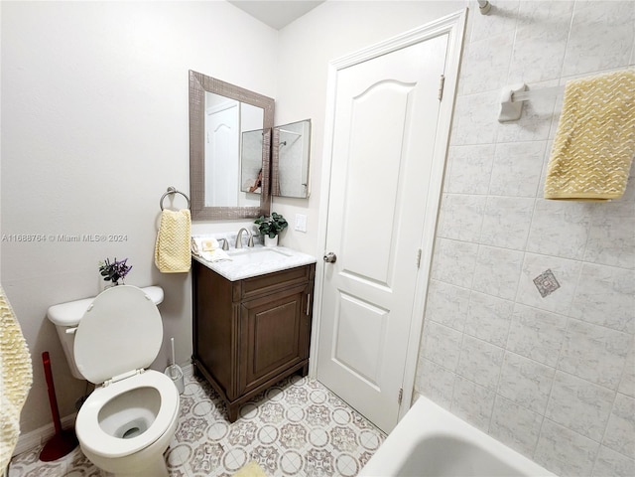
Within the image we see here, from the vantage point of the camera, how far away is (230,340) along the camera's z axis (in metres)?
1.46

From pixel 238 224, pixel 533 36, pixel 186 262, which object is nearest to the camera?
pixel 533 36

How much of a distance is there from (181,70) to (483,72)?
1553 millimetres

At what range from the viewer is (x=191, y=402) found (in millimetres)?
1671

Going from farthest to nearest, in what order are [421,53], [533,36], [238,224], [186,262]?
[238,224] → [186,262] → [421,53] → [533,36]

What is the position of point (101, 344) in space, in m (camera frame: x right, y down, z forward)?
(-1.00, 0.49, 1.25)

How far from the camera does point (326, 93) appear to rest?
63.9 inches

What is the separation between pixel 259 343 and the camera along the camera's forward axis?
1.58 meters

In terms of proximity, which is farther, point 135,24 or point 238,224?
point 238,224

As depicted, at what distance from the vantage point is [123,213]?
1467mm

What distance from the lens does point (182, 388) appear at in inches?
68.0

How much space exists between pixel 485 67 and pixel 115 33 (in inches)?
66.9

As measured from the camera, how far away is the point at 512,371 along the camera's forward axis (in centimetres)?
105

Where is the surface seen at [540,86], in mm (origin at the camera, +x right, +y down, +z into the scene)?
(761, -517, 919)

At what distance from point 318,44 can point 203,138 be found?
0.92 meters

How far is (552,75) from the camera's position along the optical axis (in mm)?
897

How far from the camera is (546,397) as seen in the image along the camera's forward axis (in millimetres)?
986

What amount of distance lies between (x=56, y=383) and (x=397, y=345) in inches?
70.4

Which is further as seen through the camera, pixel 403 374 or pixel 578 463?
pixel 403 374

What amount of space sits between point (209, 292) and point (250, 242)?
1.57 ft

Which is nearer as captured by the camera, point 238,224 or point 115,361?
point 115,361

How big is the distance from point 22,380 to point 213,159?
142cm

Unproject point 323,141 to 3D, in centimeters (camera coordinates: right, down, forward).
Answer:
(4, -60, 166)
